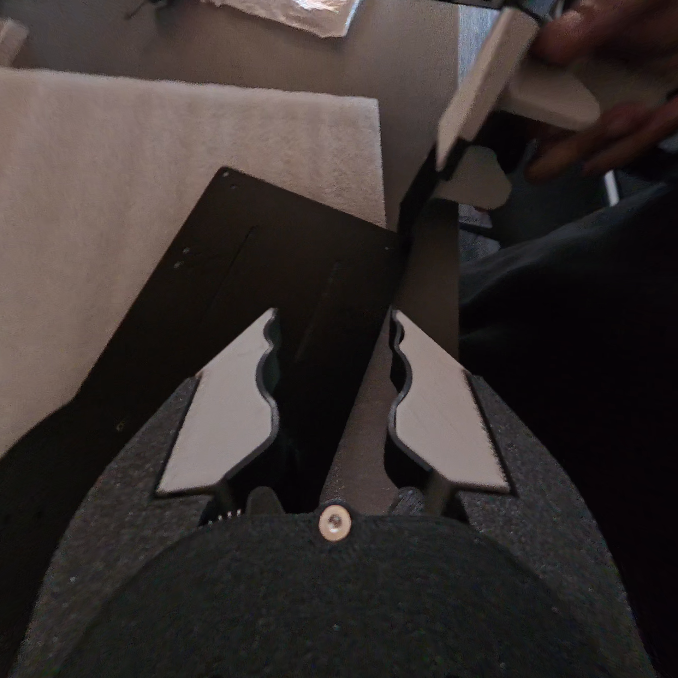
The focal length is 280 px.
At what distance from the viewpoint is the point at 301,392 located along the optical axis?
0.15 m

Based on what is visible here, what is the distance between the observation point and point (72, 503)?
130 millimetres

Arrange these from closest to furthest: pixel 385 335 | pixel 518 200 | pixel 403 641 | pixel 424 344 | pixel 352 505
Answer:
1. pixel 403 641
2. pixel 424 344
3. pixel 352 505
4. pixel 385 335
5. pixel 518 200

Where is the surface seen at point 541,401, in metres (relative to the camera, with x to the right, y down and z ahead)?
(0.108, 0.033, 0.151)

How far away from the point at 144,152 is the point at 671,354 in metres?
0.30

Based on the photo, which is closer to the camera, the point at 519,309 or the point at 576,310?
the point at 576,310

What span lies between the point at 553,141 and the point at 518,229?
1.01 meters

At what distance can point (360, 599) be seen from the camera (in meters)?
0.04

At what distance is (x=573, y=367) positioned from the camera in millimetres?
144

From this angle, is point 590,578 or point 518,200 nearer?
point 590,578

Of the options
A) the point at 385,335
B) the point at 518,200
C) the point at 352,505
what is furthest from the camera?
the point at 518,200

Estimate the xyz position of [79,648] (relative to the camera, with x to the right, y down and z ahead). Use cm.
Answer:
(-3.5, 4.2, 3.9)

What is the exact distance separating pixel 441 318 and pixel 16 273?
9.67 inches

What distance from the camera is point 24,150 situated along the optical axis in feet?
0.59

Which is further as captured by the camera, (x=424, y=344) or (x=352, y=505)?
(x=352, y=505)

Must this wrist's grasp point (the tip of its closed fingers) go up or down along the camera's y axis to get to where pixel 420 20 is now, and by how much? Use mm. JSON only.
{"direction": "up", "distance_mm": 267}

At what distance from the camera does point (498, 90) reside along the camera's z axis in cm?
11.2

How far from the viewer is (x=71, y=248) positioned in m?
0.17

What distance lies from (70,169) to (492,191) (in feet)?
0.88

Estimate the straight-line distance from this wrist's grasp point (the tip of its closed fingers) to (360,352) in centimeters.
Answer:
2.7

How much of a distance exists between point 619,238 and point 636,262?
22 mm

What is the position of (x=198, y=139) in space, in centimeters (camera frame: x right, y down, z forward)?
(-9.5, -13.6, 19.3)

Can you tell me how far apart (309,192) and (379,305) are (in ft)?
0.30

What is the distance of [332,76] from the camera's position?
8.81 inches

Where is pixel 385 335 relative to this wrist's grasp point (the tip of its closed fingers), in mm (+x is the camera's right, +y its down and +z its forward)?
(28, 13, 16)

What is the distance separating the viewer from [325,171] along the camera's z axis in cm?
19.6

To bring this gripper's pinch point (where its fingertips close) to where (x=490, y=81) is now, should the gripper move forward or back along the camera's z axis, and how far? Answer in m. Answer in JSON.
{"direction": "back", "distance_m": 0.041}
